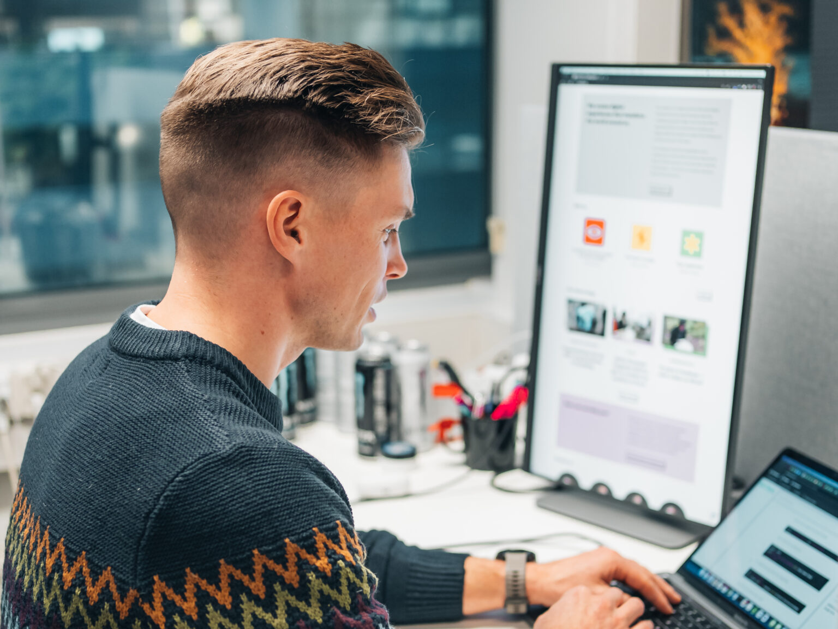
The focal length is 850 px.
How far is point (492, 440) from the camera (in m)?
1.571
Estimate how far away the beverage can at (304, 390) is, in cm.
180.9
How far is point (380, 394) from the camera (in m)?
1.646
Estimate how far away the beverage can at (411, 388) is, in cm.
166.7
